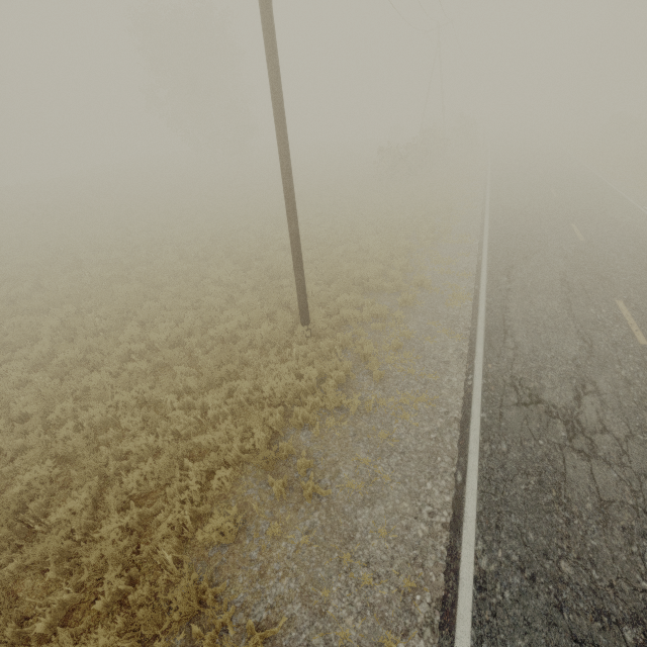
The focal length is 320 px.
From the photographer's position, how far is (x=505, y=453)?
5.85 metres

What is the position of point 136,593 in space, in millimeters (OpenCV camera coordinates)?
(-2649, 3840, 4594)

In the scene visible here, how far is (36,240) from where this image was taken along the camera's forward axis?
17.7 meters

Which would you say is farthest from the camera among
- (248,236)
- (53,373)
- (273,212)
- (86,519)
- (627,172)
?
(627,172)

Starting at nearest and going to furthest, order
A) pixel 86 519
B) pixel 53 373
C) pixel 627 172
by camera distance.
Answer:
1. pixel 86 519
2. pixel 53 373
3. pixel 627 172

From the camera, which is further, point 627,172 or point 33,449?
point 627,172

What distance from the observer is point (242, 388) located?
769 centimetres

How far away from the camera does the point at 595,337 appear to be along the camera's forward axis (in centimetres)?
827

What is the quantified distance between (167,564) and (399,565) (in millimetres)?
3521

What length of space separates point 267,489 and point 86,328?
326 inches

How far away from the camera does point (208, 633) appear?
13.1 feet

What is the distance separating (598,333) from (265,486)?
9.00 metres

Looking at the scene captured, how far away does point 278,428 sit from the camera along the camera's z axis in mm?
6828

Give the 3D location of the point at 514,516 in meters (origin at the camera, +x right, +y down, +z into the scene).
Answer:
(2.93, 2.96, 4.98)

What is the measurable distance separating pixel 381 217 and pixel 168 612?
17.7m

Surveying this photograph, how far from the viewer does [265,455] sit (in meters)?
5.78

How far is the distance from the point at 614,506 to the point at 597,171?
30.2m

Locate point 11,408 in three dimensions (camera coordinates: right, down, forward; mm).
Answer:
(-7513, 2058, 7793)

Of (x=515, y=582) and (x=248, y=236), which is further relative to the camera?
(x=248, y=236)

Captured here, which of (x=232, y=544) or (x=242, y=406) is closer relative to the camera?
(x=232, y=544)

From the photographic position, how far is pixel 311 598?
14.6ft

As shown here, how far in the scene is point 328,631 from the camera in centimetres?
416
